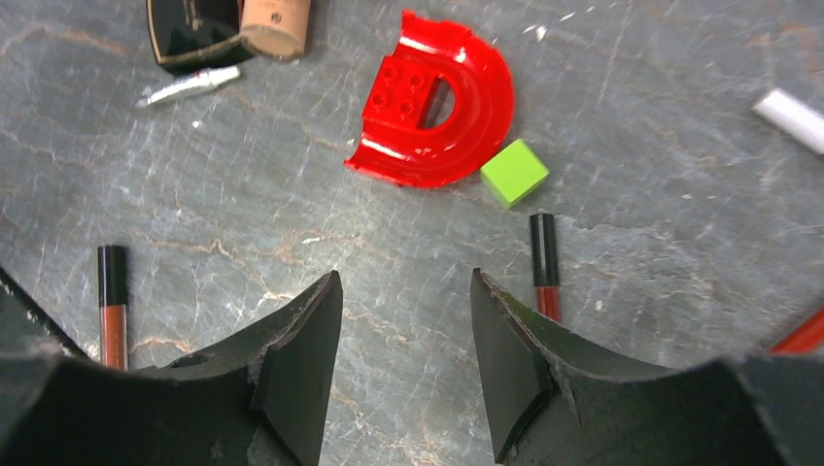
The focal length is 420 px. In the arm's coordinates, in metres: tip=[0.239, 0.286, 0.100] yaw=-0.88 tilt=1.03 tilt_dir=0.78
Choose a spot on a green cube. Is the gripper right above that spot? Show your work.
Green cube: at (513, 174)
Spot straight below the gripper: (430, 284)
Error right in the image ≈ 0.046 m
Error up in the image ≈ 0.055 m
Image right, in the arm's axes = (cos(yaw), sin(yaw)) = (cos(-0.88), sin(-0.88)) = (0.637, -0.771)
Image up, in the arm's axes = (-sin(yaw), cos(yaw)) = (0.771, 0.637)
Move = error right · image right + error up · image up = 0.046 · (0.637, -0.771) + 0.055 · (0.771, 0.637) = (0.072, 0.000) m
Goal = tip + move = (0.239, 0.286) + (0.072, 0.000) = (0.311, 0.286) m
Distance to move = √(0.072² + 0.000²) = 0.072 m
Lined up (within 0.02 m)? 0.072 ≥ 0.02, so no
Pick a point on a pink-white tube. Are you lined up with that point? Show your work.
Pink-white tube: at (779, 107)
Spot straight below the gripper: (430, 284)
Error right in the image ≈ 0.180 m
Error up in the image ≈ 0.089 m
Image right, in the arm's axes = (cos(yaw), sin(yaw)) = (cos(-0.88), sin(-0.88)) = (0.637, -0.771)
Image up, in the arm's axes = (-sin(yaw), cos(yaw)) = (0.771, 0.637)
Move = error right · image right + error up · image up = 0.180 · (0.637, -0.771) + 0.089 · (0.771, 0.637) = (0.183, -0.082) m
Goal = tip + move = (0.239, 0.286) + (0.183, -0.082) = (0.422, 0.204) m
Distance to move = √(0.183² + (-0.082)²) = 0.201 m
Lined up (within 0.02 m)? 0.201 ≥ 0.02, so no
